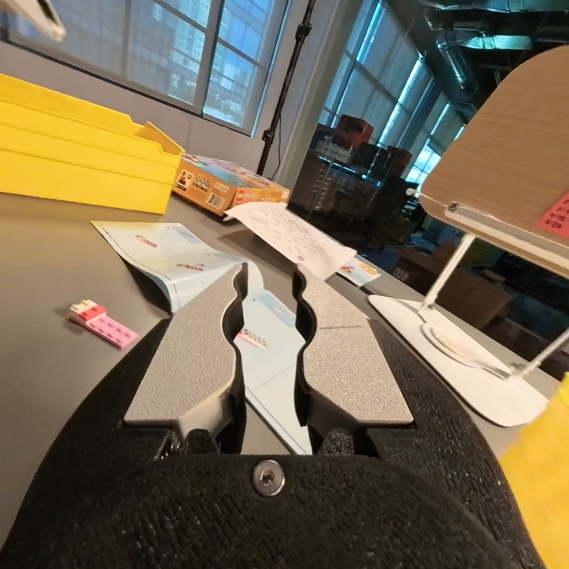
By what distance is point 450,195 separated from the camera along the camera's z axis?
1.282ft

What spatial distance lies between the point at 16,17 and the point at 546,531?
3.257 metres

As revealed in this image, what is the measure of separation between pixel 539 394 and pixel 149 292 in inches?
19.34

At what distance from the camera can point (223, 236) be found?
1.444 ft

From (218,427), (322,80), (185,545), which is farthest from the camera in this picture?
(322,80)

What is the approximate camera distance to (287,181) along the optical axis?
3.765 metres

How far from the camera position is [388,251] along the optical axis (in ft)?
13.244

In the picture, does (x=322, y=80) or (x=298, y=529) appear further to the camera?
(x=322, y=80)

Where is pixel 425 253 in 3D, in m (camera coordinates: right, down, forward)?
(1.577, -0.343, 3.180)

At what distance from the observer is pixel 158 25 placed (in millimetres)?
2364

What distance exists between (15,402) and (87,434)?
13.0 centimetres

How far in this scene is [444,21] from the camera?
348.4cm

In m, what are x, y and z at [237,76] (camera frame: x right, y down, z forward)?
(-0.544, -2.307, 3.032)

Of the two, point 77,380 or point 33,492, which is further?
point 77,380

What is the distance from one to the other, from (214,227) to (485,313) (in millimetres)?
2686

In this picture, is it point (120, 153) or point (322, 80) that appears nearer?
point (120, 153)

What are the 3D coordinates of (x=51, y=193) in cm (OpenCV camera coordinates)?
(-29.3, -11.3, 32.6)

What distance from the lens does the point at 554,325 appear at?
324.3 cm

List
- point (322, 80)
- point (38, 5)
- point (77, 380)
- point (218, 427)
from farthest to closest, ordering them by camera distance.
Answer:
point (322, 80)
point (38, 5)
point (77, 380)
point (218, 427)

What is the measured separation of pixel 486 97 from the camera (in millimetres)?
4713

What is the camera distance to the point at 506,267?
362.8cm

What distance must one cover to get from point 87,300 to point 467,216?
422mm

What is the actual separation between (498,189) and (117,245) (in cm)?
46.6
